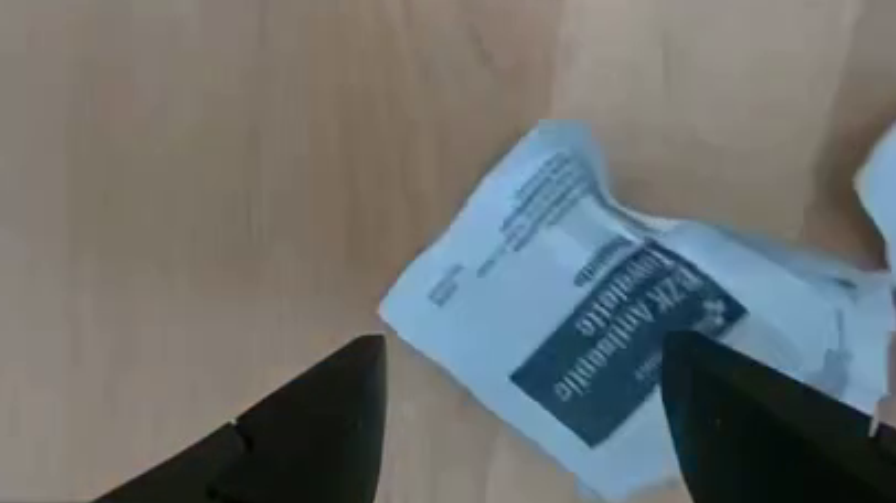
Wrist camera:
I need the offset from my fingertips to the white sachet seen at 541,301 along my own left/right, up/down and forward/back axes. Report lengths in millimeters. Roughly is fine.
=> 3 mm to the right; 7 mm up; 5 mm forward.
